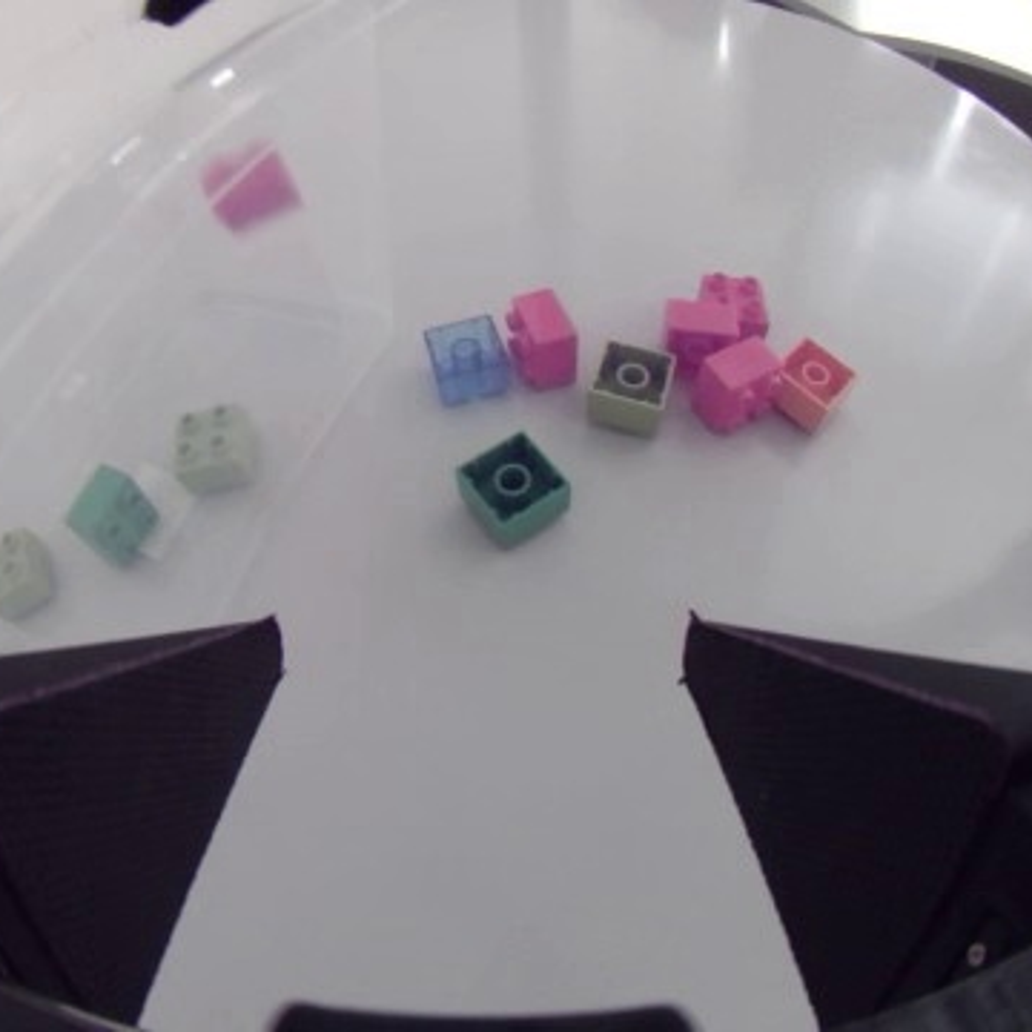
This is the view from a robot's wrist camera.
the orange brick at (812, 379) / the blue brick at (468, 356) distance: 15.6 centimetres
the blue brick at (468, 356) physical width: 3.3 centimetres
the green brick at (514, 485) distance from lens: 24.8 centimetres
